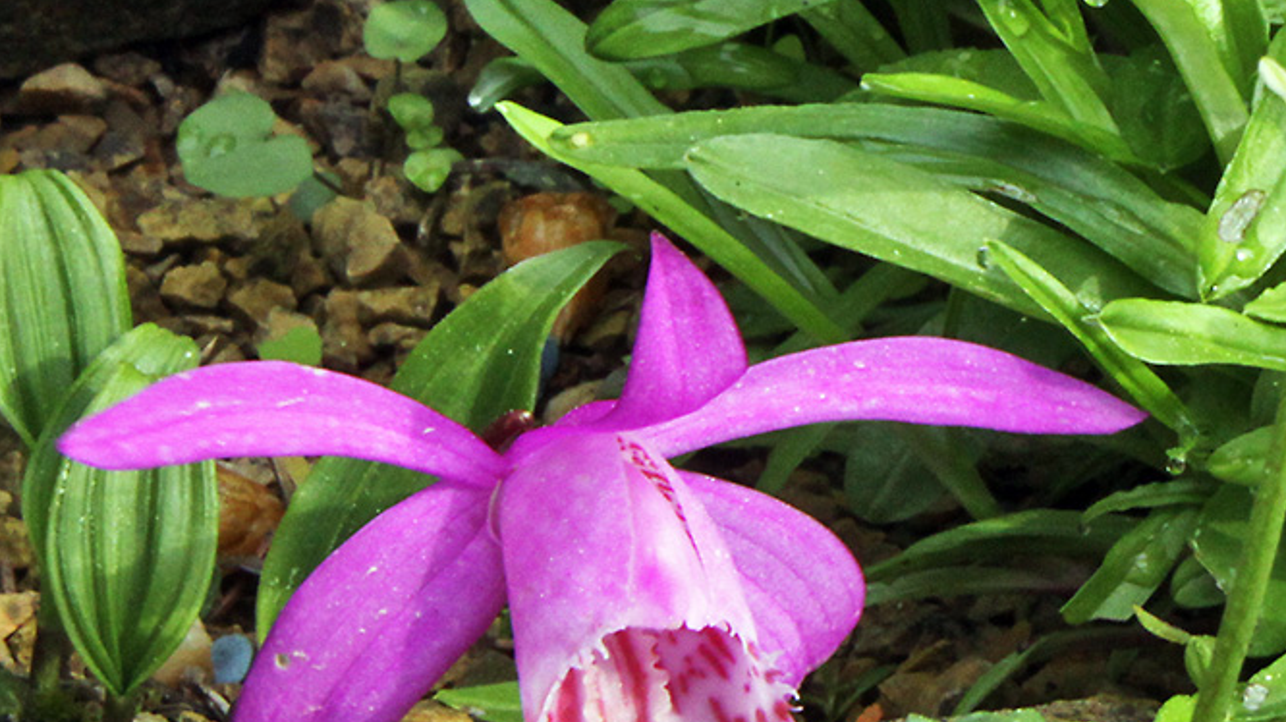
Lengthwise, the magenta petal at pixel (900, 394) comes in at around 0.040m.
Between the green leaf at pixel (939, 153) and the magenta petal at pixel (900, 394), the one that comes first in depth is the magenta petal.
